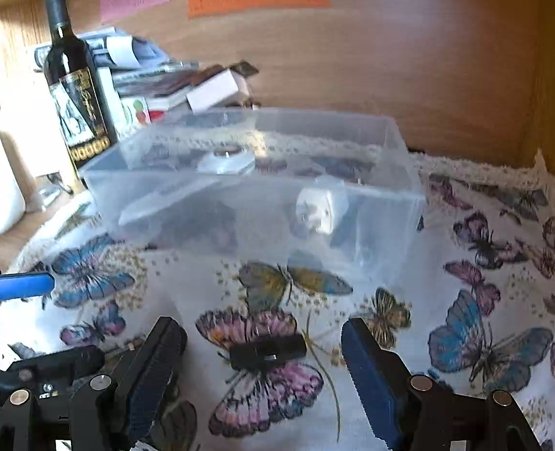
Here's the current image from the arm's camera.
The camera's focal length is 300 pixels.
> Point x=261, y=308 vs point x=300, y=54: is the first one farther from the camera?
Options: Yes | No
No
> What distance is there between point x=300, y=54 and point x=207, y=438?
Options: 24.0 centimetres | 43.8 centimetres | 145.4 centimetres | 79.8 centimetres
43.8 centimetres
> Does point x=190, y=385 lie farther from the camera than point x=294, y=192?
Options: No | Yes
No
> What distance is point x=160, y=183 from the camera at?
Options: 19.3 centimetres | 11.9 centimetres | 31.4 centimetres | 7.3 centimetres
19.3 centimetres
> Which object has the greater depth, point x=207, y=438 or point x=396, y=312?
Options: point x=207, y=438 | point x=396, y=312
point x=396, y=312
